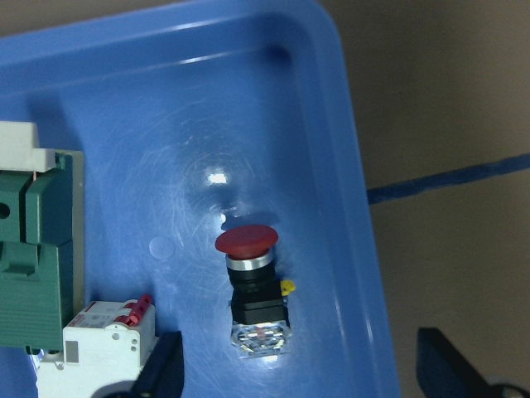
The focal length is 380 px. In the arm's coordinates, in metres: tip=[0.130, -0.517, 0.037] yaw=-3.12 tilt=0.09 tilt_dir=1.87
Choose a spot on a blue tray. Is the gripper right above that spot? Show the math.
Blue tray: pixel (206, 123)
Going straight down, the gripper lands at: (287, 287)
Offset right in the image: about -0.042 m
Offset up in the image: about 0.089 m
Image right, in the arm's axes = (cos(yaw), sin(yaw)) = (cos(-3.12), sin(-3.12)) = (-1.000, -0.022)
Image up, in the arm's axes = (-sin(yaw), cos(yaw)) = (0.022, -1.000)
Move = offset right * image right + offset up * image up = -0.042 * (-1.000, -0.022) + 0.089 * (0.022, -1.000) = (0.044, -0.088) m
Goal = tip + move = (0.130, -0.517) + (0.044, -0.088) = (0.174, -0.605) m
Distance to move = sqrt(0.044^2 + (-0.088)^2) = 0.098 m
Lined up (within 0.02 m)? 0.098 >= 0.02, so no
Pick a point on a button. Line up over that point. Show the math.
Button: pixel (252, 286)
Going straight down, the gripper lands at: (287, 287)
Offset right in the image: about -0.019 m
Offset up in the image: about 0.006 m
Image right, in the arm's axes = (cos(yaw), sin(yaw)) = (cos(-3.12), sin(-3.12)) = (-1.000, -0.022)
Image up, in the arm's axes = (-sin(yaw), cos(yaw)) = (0.022, -1.000)
Move = offset right * image right + offset up * image up = -0.019 * (-1.000, -0.022) + 0.006 * (0.022, -1.000) = (0.019, -0.006) m
Goal = tip + move = (0.130, -0.517) + (0.019, -0.006) = (0.149, -0.523) m
Distance to move = sqrt(0.019^2 + (-0.006)^2) = 0.01992 m
Lined up already (within 0.02 m)? 0.01992 < 0.02, so yes
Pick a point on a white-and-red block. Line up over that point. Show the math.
White-and-red block: pixel (99, 342)
Going straight down, the gripper lands at: (287, 287)
Offset right in the image: about -0.096 m
Offset up in the image: about -0.020 m
Image right, in the arm's axes = (cos(yaw), sin(yaw)) = (cos(-3.12), sin(-3.12)) = (-1.000, -0.022)
Image up, in the arm's axes = (-sin(yaw), cos(yaw)) = (0.022, -1.000)
Move = offset right * image right + offset up * image up = -0.096 * (-1.000, -0.022) + (-0.020) * (0.022, -1.000) = (0.096, 0.022) m
Goal = tip + move = (0.130, -0.517) + (0.096, 0.022) = (0.226, -0.495) m
Distance to move = sqrt(0.096^2 + 0.022^2) = 0.098 m
Lined up already (within 0.02 m)? 0.098 >= 0.02, so no
